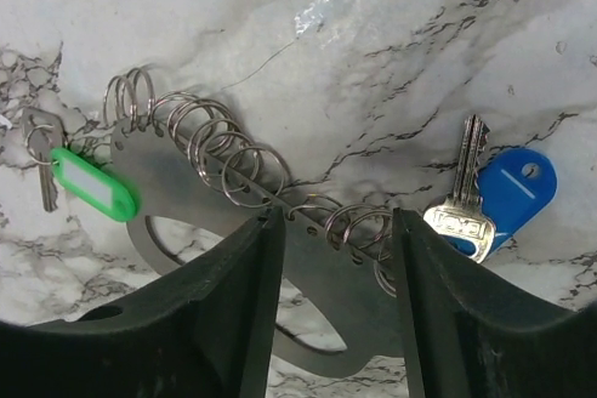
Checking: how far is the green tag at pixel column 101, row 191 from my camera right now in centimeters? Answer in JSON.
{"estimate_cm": 20.9}
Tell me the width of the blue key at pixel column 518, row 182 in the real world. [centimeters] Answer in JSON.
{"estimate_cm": 2.7}
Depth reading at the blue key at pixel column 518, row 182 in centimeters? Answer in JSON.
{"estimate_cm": 15.5}
